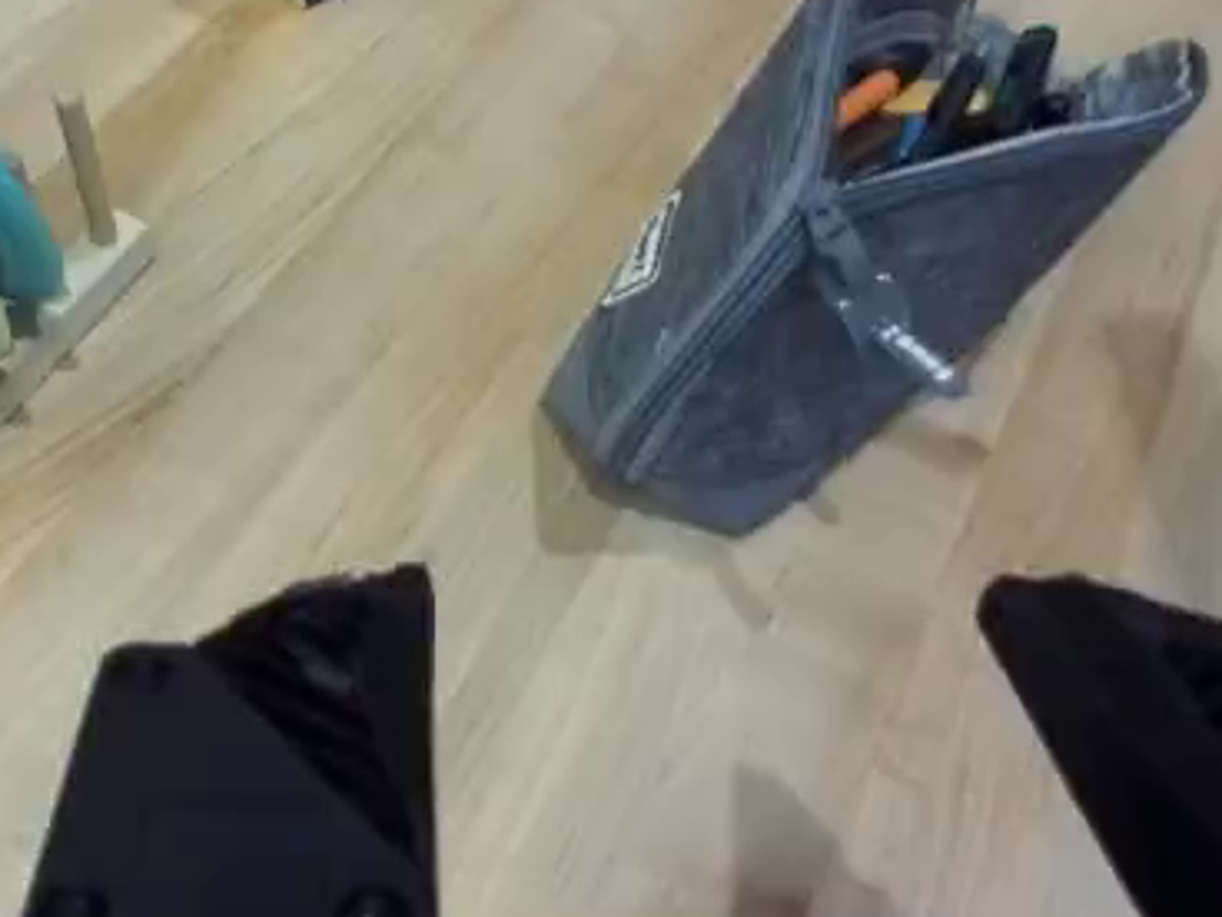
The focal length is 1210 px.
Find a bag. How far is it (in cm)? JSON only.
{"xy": [815, 284], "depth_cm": 31.2}
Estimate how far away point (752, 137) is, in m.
0.337
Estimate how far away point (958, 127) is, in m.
0.406
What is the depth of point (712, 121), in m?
0.453
